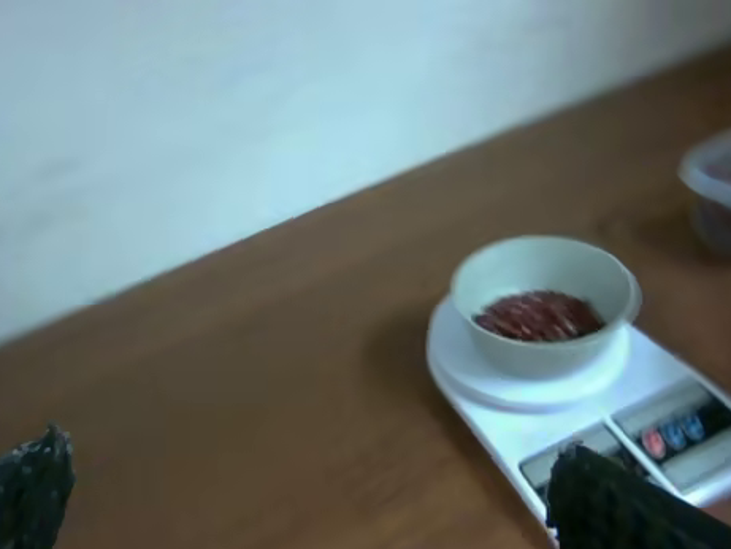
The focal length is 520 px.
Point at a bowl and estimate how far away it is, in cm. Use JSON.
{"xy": [520, 264], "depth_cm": 41.4}
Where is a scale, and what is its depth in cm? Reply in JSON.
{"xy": [638, 406], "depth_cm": 34.4}
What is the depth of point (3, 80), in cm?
50.5
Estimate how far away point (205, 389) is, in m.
0.482
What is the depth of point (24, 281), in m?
0.607
